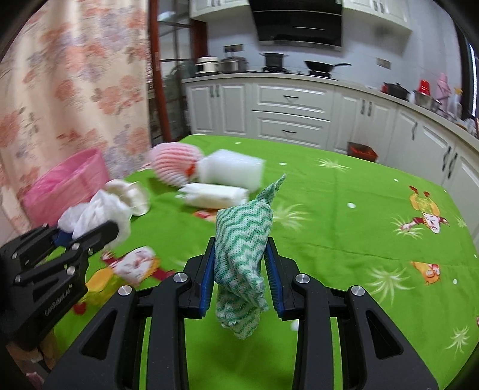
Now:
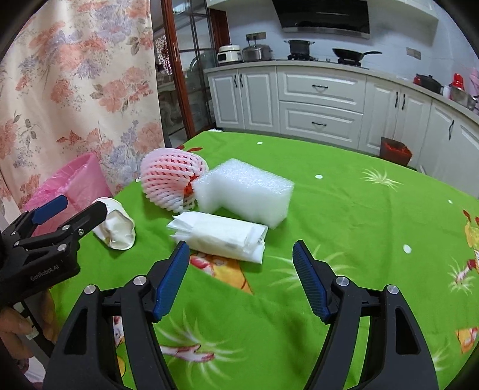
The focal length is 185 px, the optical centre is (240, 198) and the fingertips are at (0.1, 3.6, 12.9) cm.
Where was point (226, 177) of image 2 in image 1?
[220, 159]
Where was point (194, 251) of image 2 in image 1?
[197, 209]
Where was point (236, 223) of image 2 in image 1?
[227, 187]
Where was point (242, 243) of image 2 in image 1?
[232, 196]
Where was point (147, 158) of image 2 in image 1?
[156, 149]
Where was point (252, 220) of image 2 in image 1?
[237, 186]
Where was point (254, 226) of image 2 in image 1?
[239, 188]
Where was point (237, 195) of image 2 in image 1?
[227, 171]
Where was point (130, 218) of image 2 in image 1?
[145, 191]
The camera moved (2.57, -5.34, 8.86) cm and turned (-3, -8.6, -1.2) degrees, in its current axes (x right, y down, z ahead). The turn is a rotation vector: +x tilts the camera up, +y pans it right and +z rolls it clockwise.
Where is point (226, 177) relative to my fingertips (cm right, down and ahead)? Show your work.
Same point in image 1: (220, 159)
Lens distortion: small
Corrected for the turn = (220, 159) rotated by (3, 8.6, 1.2) degrees = (249, 149)
Shift in y = 149 − 177 = -28 px
Pixels from centre = 149 − 198 = -49 px
Depth = (focal length × move down − pixels from centre × move ahead) / shift = (185 × (-5.34) − (-49) × 8.86) / (-28) = (-987.9 − (-434.14)) / (-28) = -553.76 / (-28) = 19.8 cm
Right of the camera = (x − centre x) × depth / focal length = (226 − 240) × 19.8 / 185 = -1.5 cm
Down from the camera = (y − centre y) × depth / focal length = (177 − 198) × 19.8 / 185 = -2.2 cm
From the fingertips = (right, down, depth) − fingertips = (-1.5, -2.2, 19.8) − (0.1, 3.6, 12.9) = (-1.6, -5.8, 6.9) cm
Would the fingertips close on that exact spot? no
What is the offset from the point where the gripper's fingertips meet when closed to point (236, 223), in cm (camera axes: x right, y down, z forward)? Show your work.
Same point in image 1: (227, 187)
Lens distortion: small
Corrected for the turn = (227, 187) rotated by (3, 8.6, 1.2) degrees = (255, 177)
Shift in y = 177 − 223 = -46 px
Pixels from centre = 177 − 198 = -21 px
Depth = (focal length × move down − pixels from centre × move ahead) / shift = (185 × (-5.34) − (-21) × 8.86) / (-46) = (-987.9 − (-186.06)) / (-46) = -801.84 / (-46) = 17.4 cm
Right of the camera = (x − centre x) × depth / focal length = (236 − 240) × 17.4 / 185 = -0.4 cm
Down from the camera = (y − centre y) × depth / focal length = (223 − 198) × 17.4 / 185 = 2.4 cm
From the fingertips = (right, down, depth) − fingertips = (-0.4, 2.4, 17.4) − (0.1, 3.6, 12.9) = (-0.5, -1.2, 4.5) cm
Would the fingertips close on that exact spot? no
